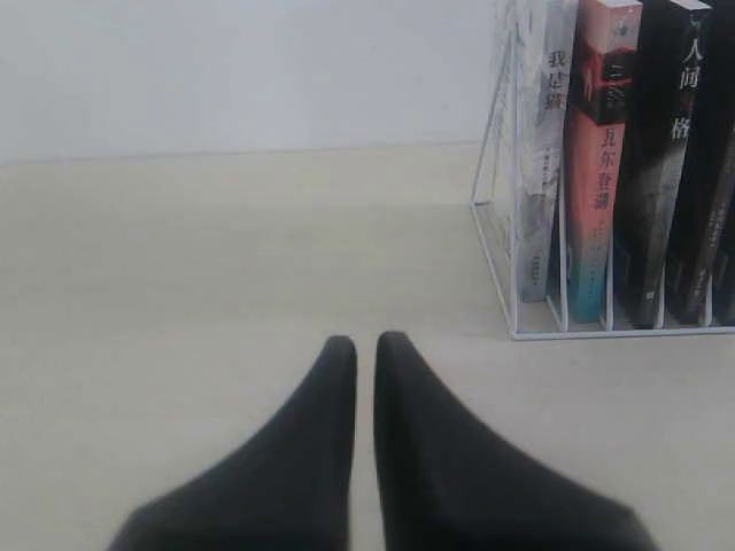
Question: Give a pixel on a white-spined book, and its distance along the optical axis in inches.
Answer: (542, 149), 14 inches

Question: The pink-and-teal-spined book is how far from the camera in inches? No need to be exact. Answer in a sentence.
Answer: The camera sees the pink-and-teal-spined book at a depth of 13 inches.

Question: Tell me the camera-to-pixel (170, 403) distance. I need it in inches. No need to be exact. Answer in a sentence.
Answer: The distance between the lens and pixel (170, 403) is 14 inches.

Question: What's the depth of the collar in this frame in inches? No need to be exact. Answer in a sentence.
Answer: I can't find the collar in this picture.

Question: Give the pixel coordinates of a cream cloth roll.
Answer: I can't see the cream cloth roll here.

